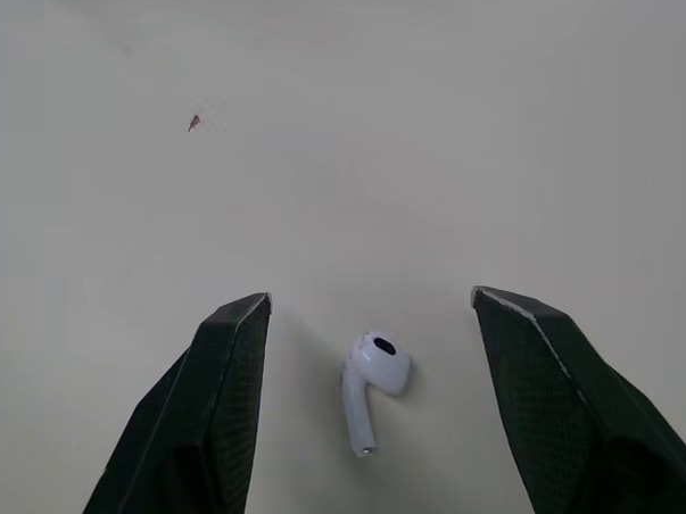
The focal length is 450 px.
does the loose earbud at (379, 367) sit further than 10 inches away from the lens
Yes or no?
No.

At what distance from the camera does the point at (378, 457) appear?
4.0 inches or so.

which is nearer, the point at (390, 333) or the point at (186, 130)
The point at (390, 333) is closer.

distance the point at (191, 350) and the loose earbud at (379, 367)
2.0 inches

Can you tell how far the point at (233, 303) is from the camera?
3.4 inches or so.

